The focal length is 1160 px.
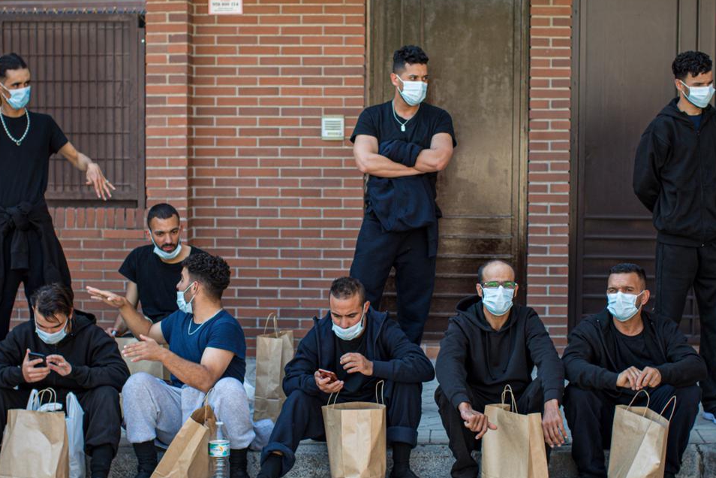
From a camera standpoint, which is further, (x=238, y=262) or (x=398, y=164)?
(x=238, y=262)

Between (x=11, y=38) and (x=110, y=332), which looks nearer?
(x=110, y=332)

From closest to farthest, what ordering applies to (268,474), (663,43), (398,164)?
1. (268,474)
2. (398,164)
3. (663,43)

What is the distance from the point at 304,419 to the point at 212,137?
3.04 metres

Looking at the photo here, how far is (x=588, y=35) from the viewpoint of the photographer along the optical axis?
27.3ft

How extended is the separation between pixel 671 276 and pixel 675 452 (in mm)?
1184

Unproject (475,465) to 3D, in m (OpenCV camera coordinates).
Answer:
(0.60, 1.16, 5.93)

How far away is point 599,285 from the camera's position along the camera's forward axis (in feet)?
27.8

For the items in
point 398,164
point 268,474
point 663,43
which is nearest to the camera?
point 268,474

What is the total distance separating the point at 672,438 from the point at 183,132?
13.5ft

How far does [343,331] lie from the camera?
6058 mm

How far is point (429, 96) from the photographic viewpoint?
8.29 meters

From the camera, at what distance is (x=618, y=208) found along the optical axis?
8.39m

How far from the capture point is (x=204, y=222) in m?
8.46

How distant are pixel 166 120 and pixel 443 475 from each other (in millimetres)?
3439

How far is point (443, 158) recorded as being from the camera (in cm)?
698

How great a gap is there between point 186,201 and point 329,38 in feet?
5.07

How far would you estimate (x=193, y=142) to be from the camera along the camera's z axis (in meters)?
8.41

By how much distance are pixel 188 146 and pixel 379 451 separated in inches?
133

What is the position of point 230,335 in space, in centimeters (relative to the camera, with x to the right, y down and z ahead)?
(-67, 51, 610)

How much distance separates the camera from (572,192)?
27.5ft

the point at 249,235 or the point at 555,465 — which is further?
the point at 249,235

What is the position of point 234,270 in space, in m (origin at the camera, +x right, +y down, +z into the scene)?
(-0.89, 0.23, 8.44)
